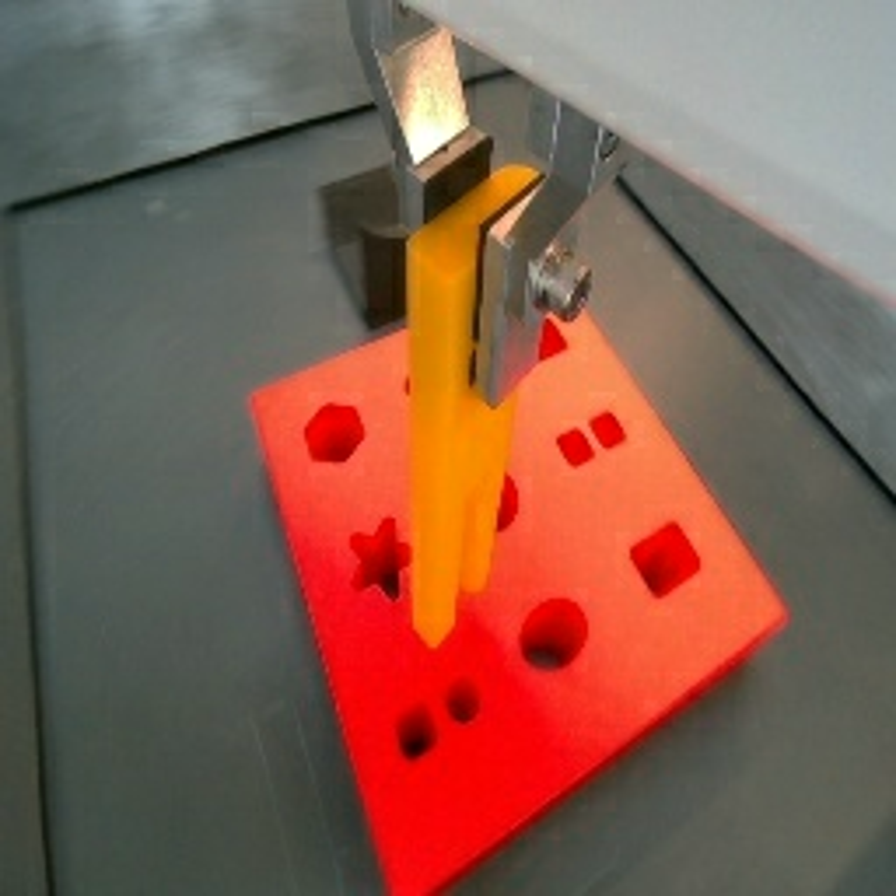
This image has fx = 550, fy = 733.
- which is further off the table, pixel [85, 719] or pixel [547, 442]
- pixel [547, 442]
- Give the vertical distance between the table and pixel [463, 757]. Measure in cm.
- 4.8 cm
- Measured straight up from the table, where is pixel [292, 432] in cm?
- 4.9 cm
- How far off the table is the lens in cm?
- 31.2 cm
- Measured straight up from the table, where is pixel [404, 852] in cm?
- 4.8 cm
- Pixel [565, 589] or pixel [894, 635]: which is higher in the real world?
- pixel [565, 589]
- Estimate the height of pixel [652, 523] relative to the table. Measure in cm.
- 4.9 cm
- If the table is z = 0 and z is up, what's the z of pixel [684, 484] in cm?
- 4.9 cm
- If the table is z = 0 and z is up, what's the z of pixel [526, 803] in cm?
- 4.8 cm
